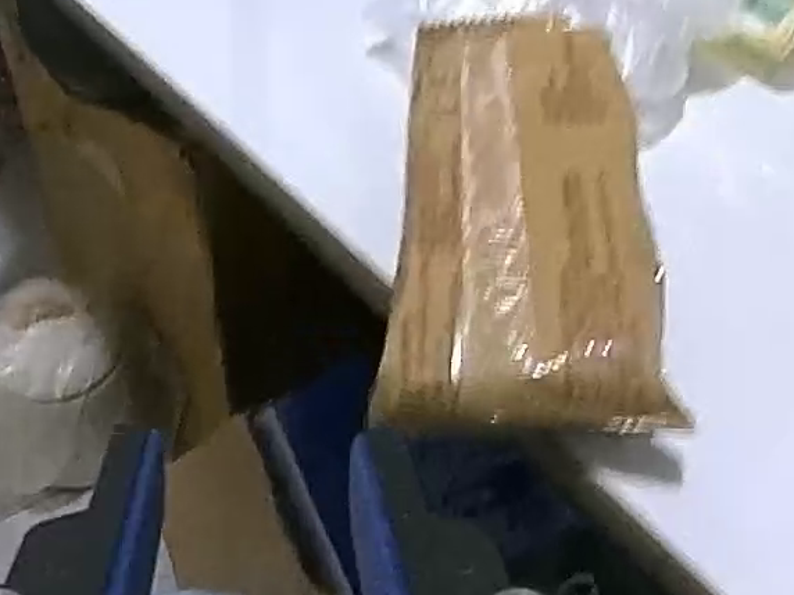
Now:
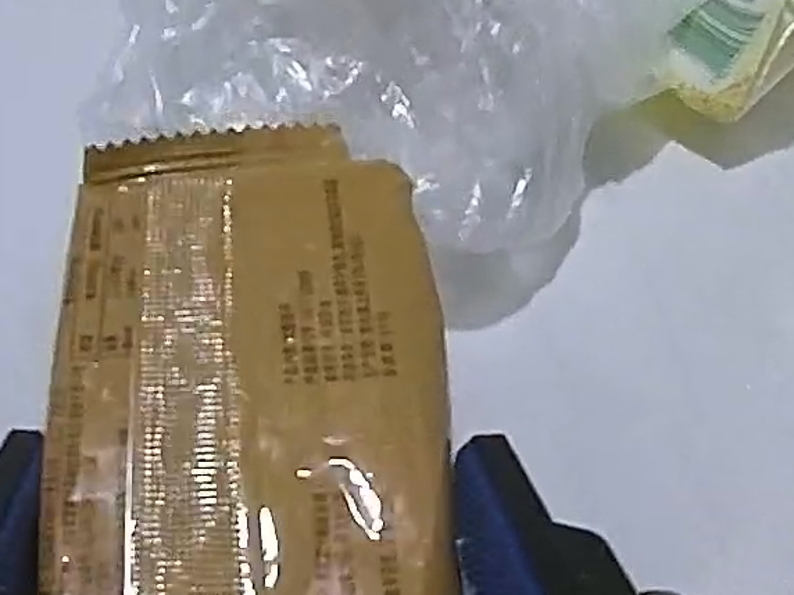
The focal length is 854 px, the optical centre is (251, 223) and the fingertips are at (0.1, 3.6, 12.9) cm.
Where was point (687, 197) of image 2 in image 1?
[753, 109]
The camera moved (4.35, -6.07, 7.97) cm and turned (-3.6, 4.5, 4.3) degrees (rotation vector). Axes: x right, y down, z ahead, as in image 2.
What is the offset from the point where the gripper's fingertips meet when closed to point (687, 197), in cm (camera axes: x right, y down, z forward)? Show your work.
Same point in image 1: (753, 109)
Lens distortion: too large to triangulate
Depth by eye ≈ 17.5 cm
Right of the camera ≈ 9.9 cm
Down from the camera ≈ -0.6 cm
Offset = (right, down, depth) - fingertips = (9.9, -0.6, 17.5) - (0.1, 3.6, 12.9) = (9.8, -4.2, 4.6) cm
Would closing now pinch that exact spot? no
